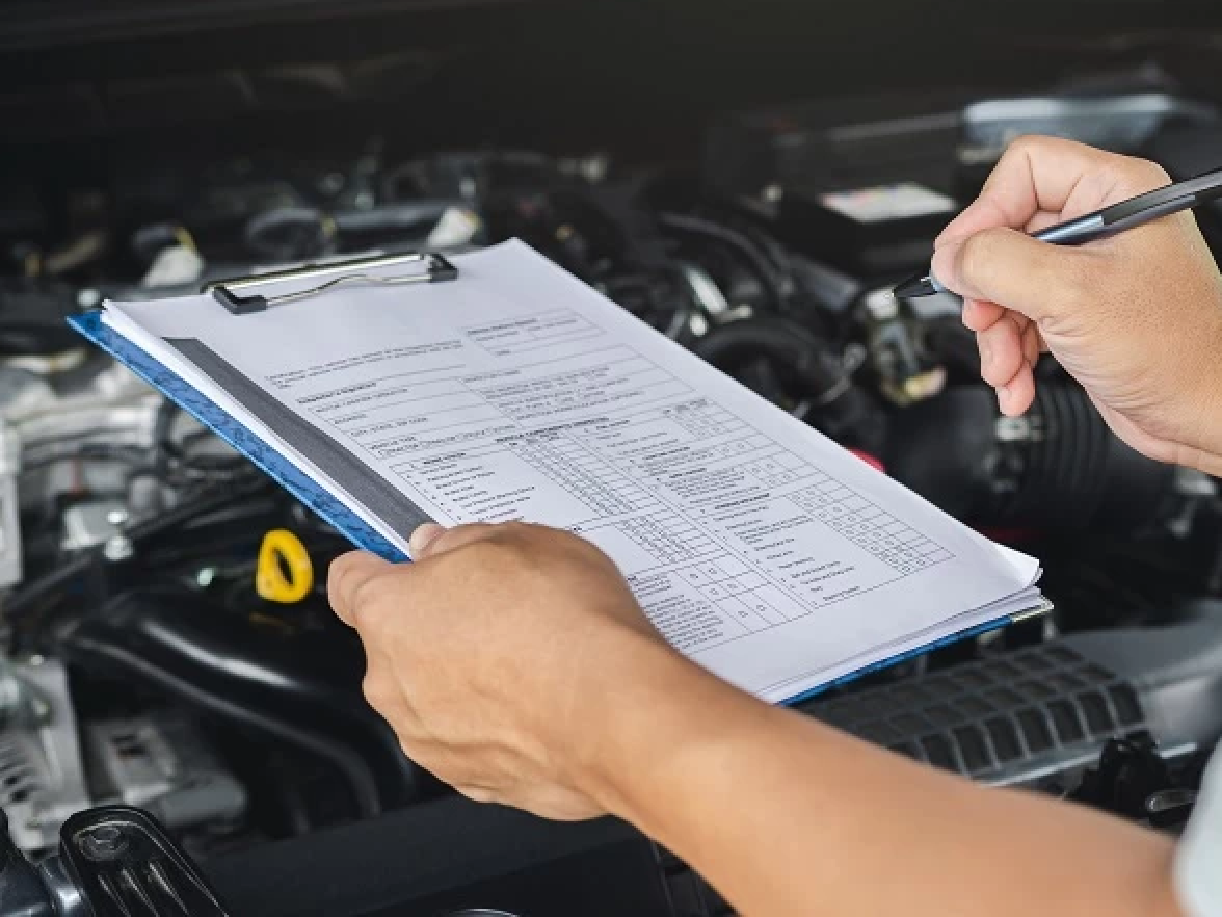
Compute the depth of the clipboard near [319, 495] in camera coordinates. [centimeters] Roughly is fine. about 82 cm
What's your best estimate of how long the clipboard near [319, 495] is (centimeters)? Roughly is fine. about 34 cm
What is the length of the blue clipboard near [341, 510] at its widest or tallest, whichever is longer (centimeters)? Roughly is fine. about 34 cm
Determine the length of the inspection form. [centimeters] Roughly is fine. about 33 cm
